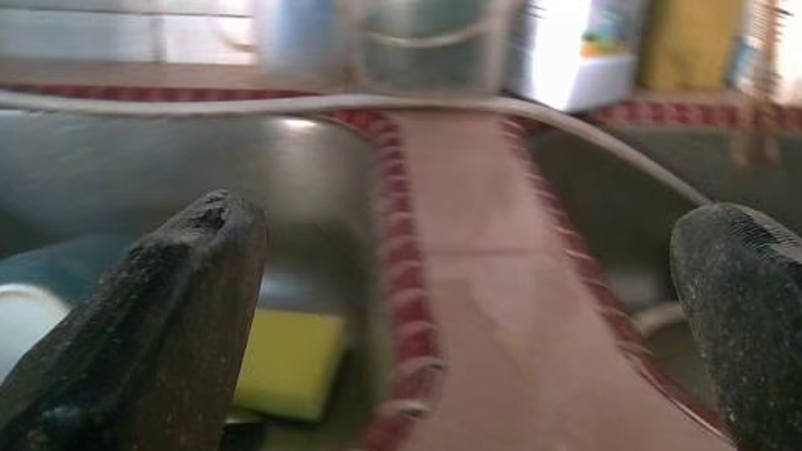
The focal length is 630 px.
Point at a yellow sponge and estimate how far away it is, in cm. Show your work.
Location: (294, 353)
Opposite edges: (278, 416), (303, 313)
Size in the image = sqrt((303 - 278)^2 + (416 - 313)^2) = 106 px
Physical size: about 6.6 cm
Distance from the camera = focal length * physical size / size in the image = 630 * 6.6 / 106 = 39.2 cm
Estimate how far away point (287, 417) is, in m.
0.36
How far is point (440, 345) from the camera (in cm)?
20.6
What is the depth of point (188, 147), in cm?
41.4
